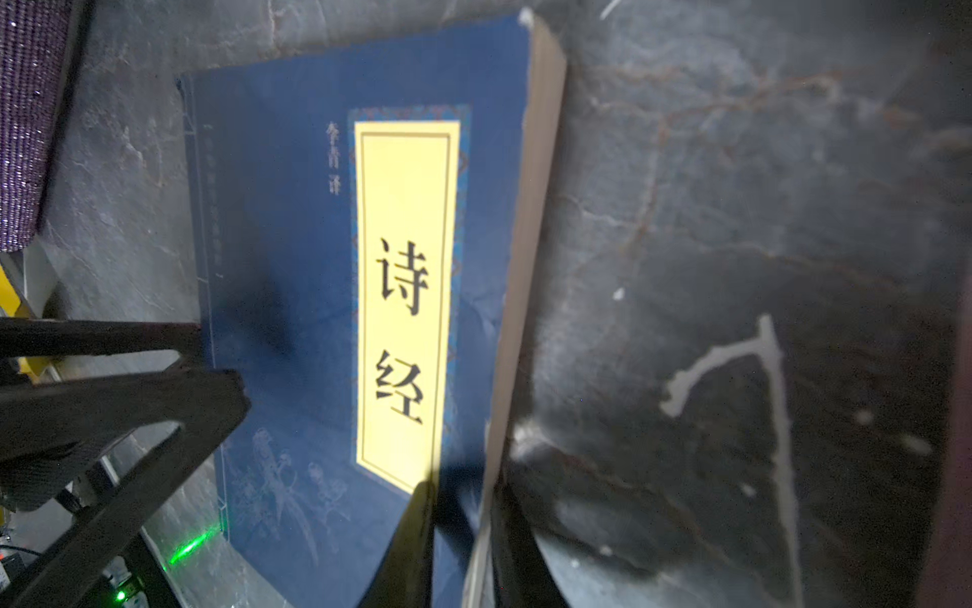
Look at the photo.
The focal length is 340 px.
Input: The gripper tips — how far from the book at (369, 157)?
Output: 8.9 cm
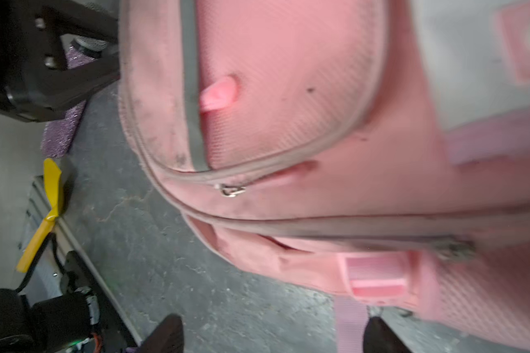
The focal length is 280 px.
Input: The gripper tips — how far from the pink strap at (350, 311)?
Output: 12.7 cm
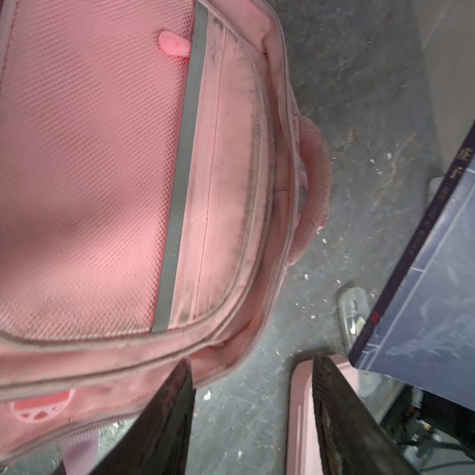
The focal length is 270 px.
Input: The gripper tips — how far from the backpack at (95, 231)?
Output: 11.0 cm
